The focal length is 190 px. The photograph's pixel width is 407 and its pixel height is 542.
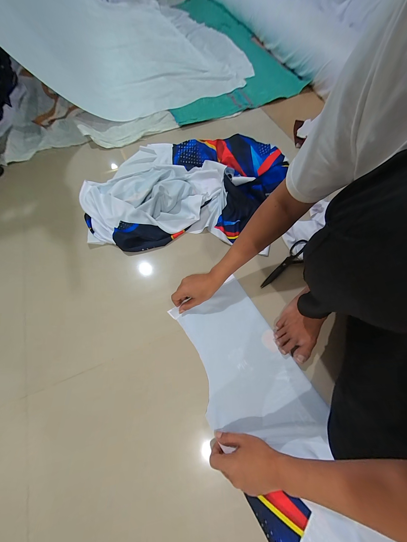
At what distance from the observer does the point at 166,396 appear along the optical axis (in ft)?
1.60

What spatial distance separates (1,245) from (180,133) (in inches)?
33.07

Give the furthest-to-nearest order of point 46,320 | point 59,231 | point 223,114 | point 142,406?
point 223,114
point 59,231
point 46,320
point 142,406

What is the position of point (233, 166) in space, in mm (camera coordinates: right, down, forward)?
(112, -393, 708)

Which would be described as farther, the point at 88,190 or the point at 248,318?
the point at 88,190

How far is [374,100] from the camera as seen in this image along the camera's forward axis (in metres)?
0.19

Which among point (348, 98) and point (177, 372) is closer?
point (348, 98)

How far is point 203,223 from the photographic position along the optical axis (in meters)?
0.66

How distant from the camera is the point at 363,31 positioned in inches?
29.34

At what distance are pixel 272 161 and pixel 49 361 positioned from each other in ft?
3.11

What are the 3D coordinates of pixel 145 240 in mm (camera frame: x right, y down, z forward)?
(-191, -101, 623)

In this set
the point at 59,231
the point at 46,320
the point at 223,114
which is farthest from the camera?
the point at 223,114

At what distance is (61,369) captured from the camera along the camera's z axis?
1.705 feet

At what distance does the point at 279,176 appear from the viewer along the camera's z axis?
65.4 centimetres

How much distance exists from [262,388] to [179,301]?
30.7 centimetres

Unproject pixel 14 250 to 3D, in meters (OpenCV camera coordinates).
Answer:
(-0.671, -0.073, 0.667)

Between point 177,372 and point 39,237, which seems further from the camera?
point 39,237

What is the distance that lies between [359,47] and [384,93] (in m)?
1.05

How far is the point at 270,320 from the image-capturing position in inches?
21.20

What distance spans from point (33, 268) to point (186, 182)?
24.57 inches

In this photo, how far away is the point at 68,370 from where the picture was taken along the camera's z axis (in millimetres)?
514

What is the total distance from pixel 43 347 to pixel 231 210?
74.3cm

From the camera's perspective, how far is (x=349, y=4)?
2.395 feet
